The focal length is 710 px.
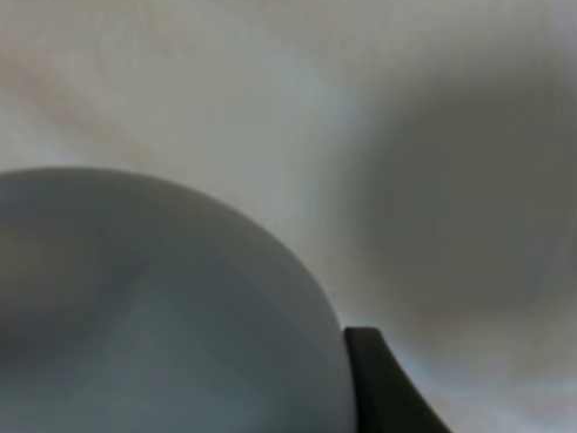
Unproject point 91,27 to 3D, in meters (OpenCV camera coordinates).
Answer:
(-0.056, -0.054, 0.206)

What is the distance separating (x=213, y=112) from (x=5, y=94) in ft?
0.199

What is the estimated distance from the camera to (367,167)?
0.213 m

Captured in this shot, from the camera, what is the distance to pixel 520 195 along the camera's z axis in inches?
8.42

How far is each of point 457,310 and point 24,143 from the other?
14.1 centimetres

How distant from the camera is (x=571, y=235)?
21.7cm

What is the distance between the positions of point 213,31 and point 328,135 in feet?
0.147

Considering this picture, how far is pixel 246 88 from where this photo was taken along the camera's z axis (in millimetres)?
208

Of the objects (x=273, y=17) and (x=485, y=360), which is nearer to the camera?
(x=273, y=17)

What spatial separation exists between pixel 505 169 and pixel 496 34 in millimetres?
39

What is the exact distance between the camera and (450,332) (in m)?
0.226

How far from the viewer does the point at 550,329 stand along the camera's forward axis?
22.5cm

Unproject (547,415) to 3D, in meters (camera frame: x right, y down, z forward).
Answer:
(0.083, 0.064, 0.233)

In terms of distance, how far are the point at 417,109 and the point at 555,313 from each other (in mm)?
78

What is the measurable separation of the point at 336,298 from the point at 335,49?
0.251 feet

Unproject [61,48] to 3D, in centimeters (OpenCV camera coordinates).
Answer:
(-6.5, -4.8, 20.7)

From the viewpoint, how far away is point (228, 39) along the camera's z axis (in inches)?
8.07

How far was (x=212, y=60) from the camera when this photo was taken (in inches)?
8.14

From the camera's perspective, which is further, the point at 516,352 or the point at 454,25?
the point at 516,352

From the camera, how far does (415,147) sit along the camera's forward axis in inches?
8.32
